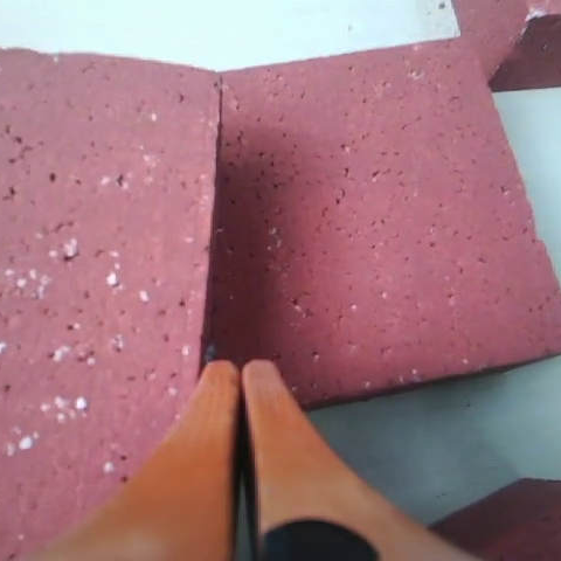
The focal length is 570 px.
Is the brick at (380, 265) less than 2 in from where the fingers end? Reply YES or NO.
NO
